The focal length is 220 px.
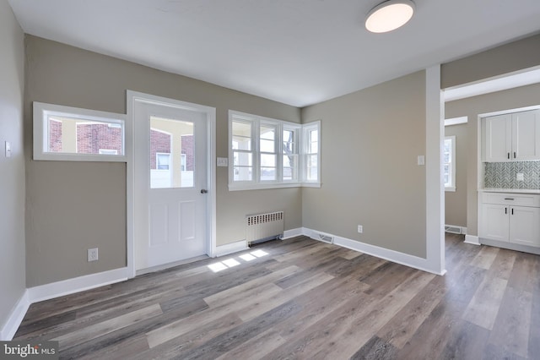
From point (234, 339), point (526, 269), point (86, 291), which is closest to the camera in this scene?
point (234, 339)

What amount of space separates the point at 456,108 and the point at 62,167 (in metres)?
5.99

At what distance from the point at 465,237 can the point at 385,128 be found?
2.80 meters

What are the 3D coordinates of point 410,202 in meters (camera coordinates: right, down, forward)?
(1.92, 0.31, 3.06)

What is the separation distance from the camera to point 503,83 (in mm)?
3322

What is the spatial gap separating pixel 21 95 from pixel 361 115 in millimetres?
4069

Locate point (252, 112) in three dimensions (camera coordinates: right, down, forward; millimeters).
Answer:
(-298, -1157, 3857)

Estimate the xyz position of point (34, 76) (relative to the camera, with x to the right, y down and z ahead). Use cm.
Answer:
(-229, -100, 217)

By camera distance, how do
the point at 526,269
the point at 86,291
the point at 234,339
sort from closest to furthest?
the point at 234,339
the point at 86,291
the point at 526,269

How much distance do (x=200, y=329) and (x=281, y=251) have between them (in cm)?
194

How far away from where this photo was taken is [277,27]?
2.05 metres

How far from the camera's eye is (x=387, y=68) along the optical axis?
2.87 metres

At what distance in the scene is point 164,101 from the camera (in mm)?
2928

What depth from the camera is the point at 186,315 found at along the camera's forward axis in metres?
2.02

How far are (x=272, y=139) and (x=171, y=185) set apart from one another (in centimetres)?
200

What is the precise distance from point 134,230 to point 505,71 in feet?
14.9

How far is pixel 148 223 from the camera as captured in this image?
2932 mm

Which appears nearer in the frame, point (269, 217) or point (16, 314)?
point (16, 314)

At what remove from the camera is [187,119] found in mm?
3211

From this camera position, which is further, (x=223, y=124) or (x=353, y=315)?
(x=223, y=124)

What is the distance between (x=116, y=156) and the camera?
2584 mm

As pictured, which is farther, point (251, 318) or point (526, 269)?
point (526, 269)

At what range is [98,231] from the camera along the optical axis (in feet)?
8.20
